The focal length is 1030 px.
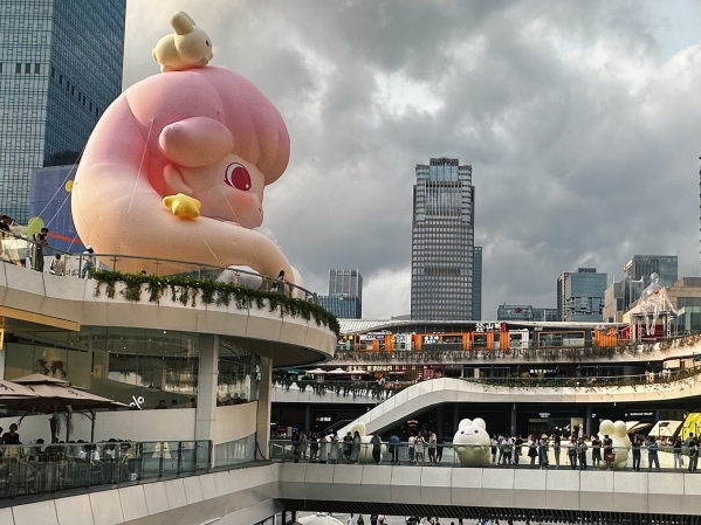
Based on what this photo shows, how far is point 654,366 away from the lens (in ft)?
241

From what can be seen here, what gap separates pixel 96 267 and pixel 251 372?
27.8ft

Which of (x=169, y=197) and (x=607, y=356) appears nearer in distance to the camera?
(x=169, y=197)

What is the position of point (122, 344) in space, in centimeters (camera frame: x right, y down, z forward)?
(-559, 200, 2644)

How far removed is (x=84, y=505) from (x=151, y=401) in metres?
9.41

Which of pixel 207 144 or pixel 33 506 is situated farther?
pixel 207 144

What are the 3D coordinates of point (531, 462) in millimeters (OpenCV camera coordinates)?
(4883, 5336, 27350)

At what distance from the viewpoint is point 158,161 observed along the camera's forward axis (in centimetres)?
2692

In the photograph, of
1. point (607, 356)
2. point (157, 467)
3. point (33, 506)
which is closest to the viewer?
point (33, 506)

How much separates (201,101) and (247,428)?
1025 centimetres

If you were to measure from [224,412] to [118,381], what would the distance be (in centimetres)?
326

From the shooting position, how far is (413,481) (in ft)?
91.9

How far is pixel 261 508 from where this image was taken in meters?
28.5

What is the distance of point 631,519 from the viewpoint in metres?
27.1

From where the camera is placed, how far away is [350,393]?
65100 mm

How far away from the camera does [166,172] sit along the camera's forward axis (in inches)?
1064

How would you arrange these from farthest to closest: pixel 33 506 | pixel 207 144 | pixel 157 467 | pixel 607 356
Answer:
1. pixel 607 356
2. pixel 207 144
3. pixel 157 467
4. pixel 33 506

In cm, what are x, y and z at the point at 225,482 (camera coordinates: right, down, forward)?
(-286, 512, 2479)

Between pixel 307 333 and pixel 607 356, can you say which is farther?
pixel 607 356

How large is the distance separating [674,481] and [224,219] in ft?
44.2

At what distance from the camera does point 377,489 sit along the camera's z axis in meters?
28.4

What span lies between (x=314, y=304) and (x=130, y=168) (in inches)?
250

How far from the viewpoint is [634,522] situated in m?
27.5
